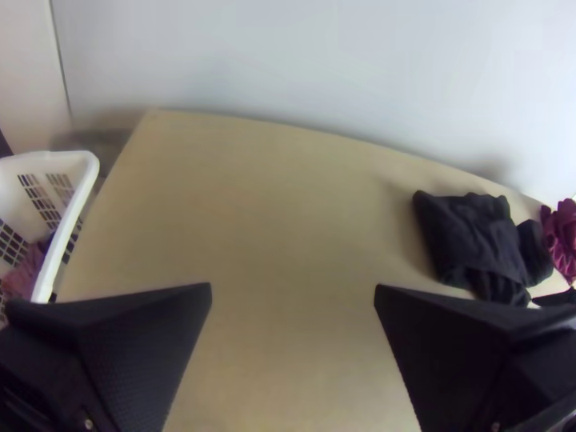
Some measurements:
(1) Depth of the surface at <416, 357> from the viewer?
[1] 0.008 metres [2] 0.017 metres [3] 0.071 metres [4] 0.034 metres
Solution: 3
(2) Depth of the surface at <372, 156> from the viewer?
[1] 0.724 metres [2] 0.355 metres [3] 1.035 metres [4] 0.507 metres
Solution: 4
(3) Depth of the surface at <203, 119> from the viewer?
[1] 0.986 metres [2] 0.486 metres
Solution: 2
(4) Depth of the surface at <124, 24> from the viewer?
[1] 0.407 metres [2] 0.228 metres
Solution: 1
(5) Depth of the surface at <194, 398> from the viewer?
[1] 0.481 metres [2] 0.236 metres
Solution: 2
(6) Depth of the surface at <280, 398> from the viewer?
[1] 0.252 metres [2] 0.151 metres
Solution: 1
